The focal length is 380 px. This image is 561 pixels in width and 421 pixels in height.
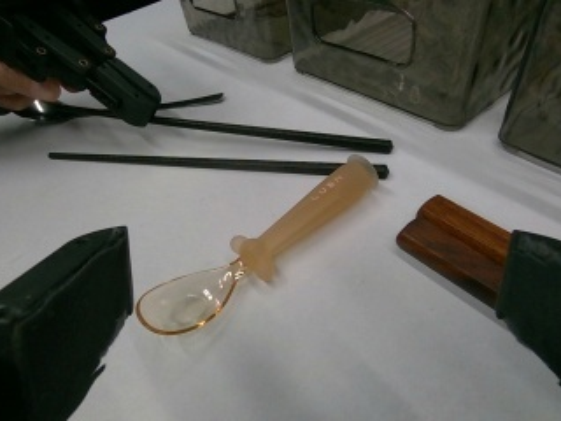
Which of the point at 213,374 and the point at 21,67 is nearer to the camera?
the point at 213,374

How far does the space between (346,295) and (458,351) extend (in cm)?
4.5

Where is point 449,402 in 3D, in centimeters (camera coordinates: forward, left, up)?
(12.5, -5.6, -6.3)

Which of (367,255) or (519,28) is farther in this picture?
(519,28)

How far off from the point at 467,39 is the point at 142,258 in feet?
0.646

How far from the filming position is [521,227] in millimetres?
169

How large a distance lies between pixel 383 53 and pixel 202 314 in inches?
7.22

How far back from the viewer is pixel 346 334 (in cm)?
14.8

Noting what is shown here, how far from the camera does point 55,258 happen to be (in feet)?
0.236

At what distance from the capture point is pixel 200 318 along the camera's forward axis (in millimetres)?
161

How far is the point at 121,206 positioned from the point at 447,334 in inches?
7.26

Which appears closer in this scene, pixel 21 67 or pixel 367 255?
pixel 367 255

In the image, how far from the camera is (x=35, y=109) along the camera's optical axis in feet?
1.008

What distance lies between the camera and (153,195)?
0.745 ft

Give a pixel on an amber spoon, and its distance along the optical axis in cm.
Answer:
(272,249), 17.7 cm

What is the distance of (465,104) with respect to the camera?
213 millimetres

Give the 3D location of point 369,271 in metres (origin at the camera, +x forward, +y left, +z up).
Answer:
(0.166, -0.038, -0.026)

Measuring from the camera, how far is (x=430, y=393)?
5.04 inches
